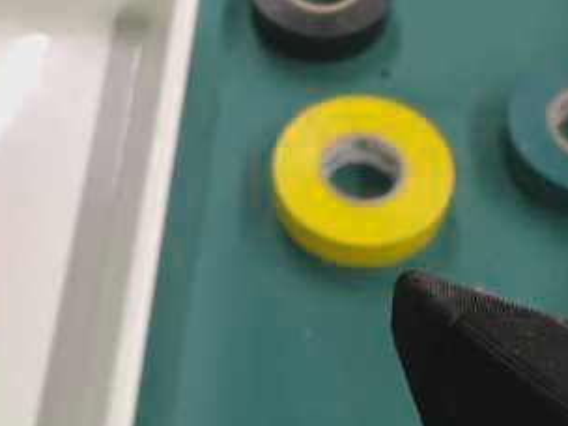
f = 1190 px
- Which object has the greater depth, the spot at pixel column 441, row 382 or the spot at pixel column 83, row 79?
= spot at pixel column 83, row 79
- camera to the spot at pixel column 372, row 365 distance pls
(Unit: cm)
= 47.7
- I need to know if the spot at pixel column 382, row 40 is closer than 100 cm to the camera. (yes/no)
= Yes.
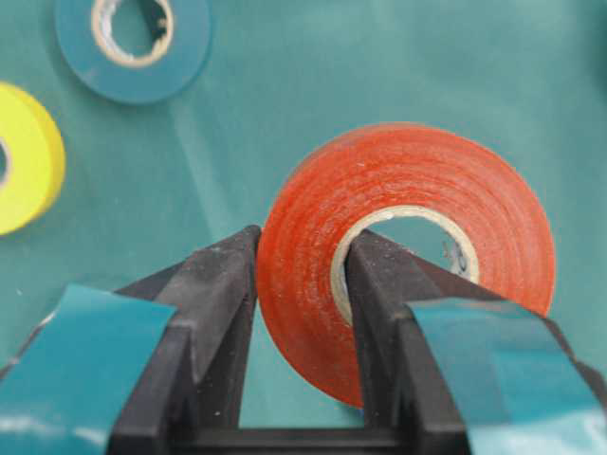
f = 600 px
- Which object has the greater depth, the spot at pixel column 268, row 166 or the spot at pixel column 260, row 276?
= spot at pixel column 268, row 166
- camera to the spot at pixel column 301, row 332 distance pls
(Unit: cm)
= 12.8
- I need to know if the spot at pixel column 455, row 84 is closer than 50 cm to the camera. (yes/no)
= Yes.
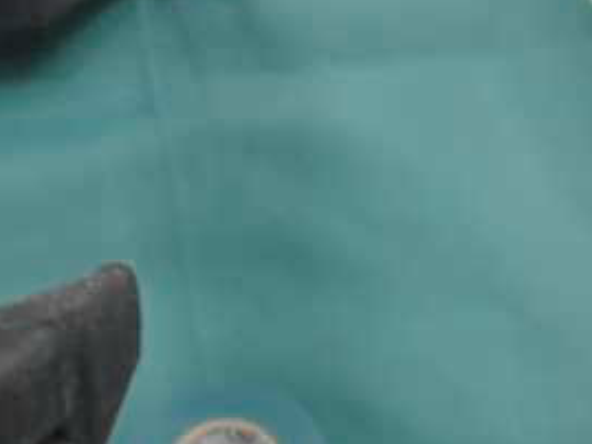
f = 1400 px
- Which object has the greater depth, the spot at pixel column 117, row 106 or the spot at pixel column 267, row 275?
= spot at pixel column 117, row 106
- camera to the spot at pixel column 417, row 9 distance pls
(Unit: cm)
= 72.7
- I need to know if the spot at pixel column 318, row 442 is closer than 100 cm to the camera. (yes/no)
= Yes.
